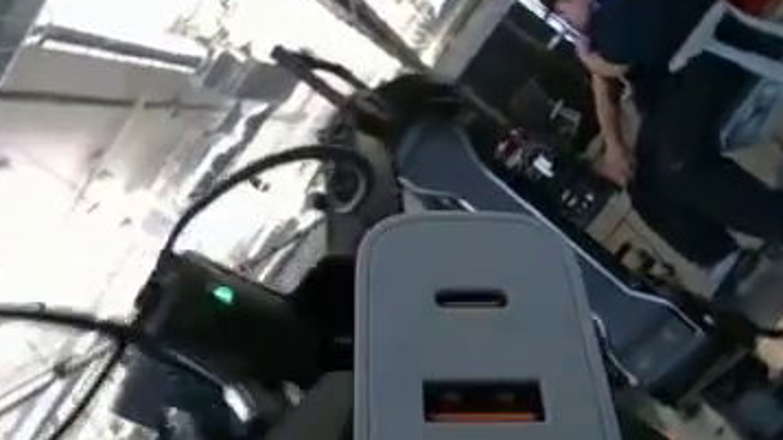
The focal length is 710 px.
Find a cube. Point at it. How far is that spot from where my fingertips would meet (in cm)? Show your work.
Where the fingertips would meet: pixel (457, 405), depth ~ 11.0 cm
Cube: pixel (484, 397), depth ~ 7.7 cm
Forward = object depth - fingertip depth = 7.7 - 11.0 = -3.3 cm
Right of the fingertips ~ 0.0 cm
Down from the fingertips ~ -0.6 cm
Total distance = sqrt(forward**2 + right**2 + down**2) = sqrt((-3.3)**2 + 0.0**2 + (-0.6)**2) = 3.4 cm
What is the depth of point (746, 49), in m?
2.23
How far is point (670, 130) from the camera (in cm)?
238.0
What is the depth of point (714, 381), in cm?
53.3
